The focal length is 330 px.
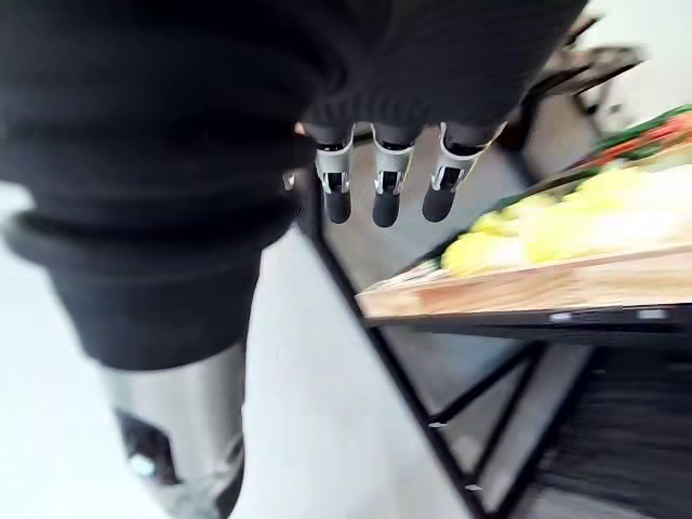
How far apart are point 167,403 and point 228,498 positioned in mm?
37

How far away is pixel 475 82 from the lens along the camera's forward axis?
2.72 inches

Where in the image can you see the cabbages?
(541,222)

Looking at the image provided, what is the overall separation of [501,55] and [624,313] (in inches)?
7.89

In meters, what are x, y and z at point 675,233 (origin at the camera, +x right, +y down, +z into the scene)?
(0.184, -0.021, 0.174)

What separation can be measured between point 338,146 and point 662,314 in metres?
0.198

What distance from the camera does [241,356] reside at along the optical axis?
0.076 meters

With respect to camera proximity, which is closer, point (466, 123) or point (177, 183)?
point (177, 183)

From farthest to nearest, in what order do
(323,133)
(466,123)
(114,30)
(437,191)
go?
(437,191), (323,133), (466,123), (114,30)

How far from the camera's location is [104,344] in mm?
62

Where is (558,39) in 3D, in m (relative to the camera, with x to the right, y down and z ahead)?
(0.043, -0.046, 0.063)

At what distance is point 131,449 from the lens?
72 millimetres

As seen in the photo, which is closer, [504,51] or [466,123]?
[504,51]

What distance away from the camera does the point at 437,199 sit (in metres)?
0.173

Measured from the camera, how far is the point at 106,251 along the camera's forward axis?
1.99 inches

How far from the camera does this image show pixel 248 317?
7.3 centimetres

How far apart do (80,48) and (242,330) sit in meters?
0.053

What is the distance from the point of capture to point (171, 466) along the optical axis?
74 millimetres
